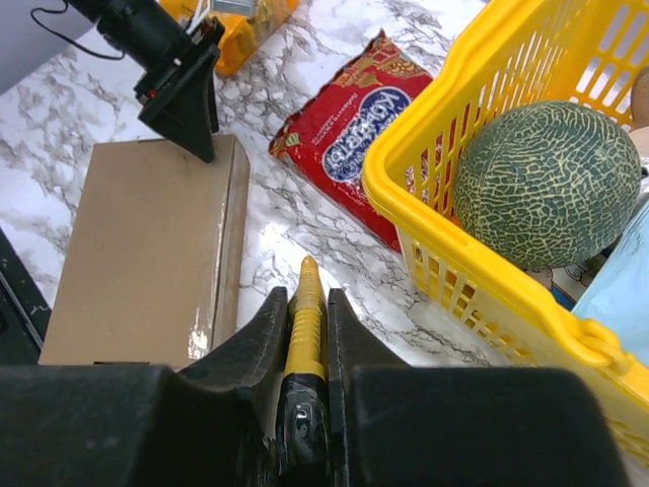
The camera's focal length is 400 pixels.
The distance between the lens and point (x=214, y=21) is 41.2 centimetres.
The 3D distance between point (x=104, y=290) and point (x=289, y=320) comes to 37.0 centimetres.
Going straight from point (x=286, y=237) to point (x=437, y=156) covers 23.4 centimetres.
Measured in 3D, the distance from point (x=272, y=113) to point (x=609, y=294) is 43.8 centimetres.
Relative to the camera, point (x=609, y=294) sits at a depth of 27.8 centimetres.
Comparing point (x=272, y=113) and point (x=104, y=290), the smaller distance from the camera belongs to point (x=104, y=290).
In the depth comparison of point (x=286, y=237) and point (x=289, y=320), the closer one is point (x=289, y=320).
